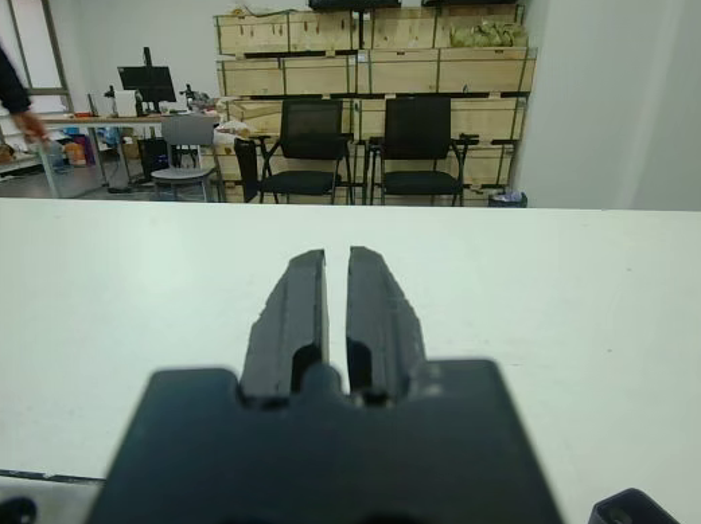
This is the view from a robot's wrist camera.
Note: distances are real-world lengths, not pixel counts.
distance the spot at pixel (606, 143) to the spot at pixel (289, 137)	2033 mm
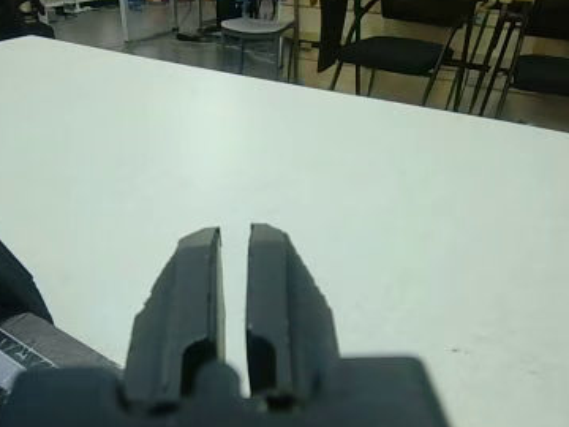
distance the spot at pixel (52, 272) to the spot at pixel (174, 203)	119 mm
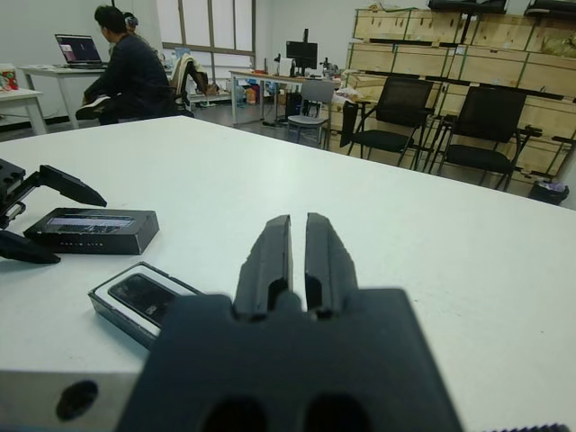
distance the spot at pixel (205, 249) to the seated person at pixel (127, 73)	2351 mm
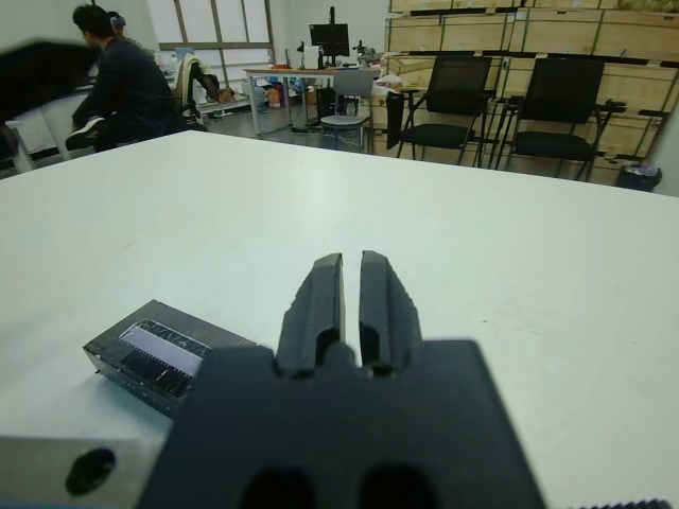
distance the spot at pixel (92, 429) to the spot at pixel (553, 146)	2616 mm
